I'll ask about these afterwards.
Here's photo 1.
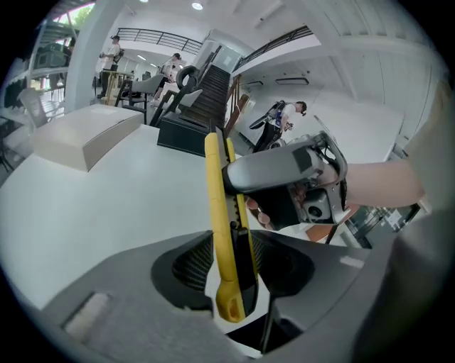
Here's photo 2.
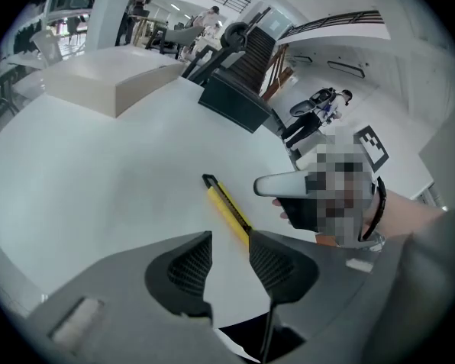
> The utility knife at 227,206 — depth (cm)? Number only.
16.7
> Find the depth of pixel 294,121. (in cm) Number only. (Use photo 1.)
242.0
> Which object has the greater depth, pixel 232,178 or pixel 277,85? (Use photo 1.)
pixel 277,85
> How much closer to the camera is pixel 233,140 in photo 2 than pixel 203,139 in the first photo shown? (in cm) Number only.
5.6
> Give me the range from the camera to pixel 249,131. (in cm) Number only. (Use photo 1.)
420.7
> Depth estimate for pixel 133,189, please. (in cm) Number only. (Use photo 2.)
11.8
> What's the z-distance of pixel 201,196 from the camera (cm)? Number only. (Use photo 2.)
16.8
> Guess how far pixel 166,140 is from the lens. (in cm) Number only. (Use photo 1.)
30.5
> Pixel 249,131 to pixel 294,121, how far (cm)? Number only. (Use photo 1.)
205.6
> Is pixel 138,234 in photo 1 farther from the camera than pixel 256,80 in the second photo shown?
No.
